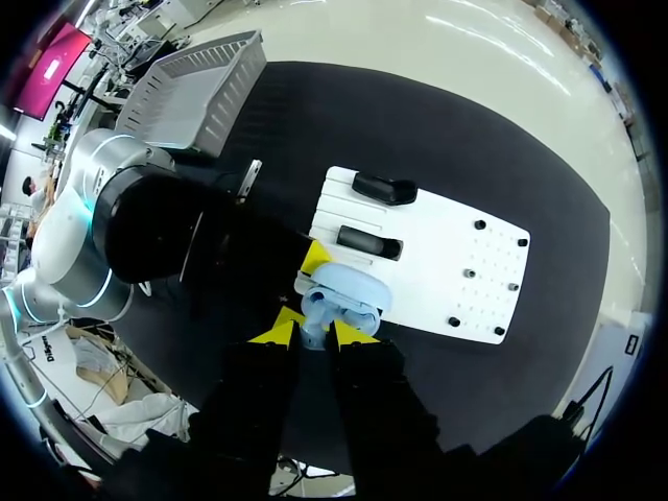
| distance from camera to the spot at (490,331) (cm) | 21 |
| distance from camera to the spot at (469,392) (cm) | 21 |
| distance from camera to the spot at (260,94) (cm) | 29 |
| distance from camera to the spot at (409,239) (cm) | 24 |
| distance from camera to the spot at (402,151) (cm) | 25 |
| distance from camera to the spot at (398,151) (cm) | 25 |
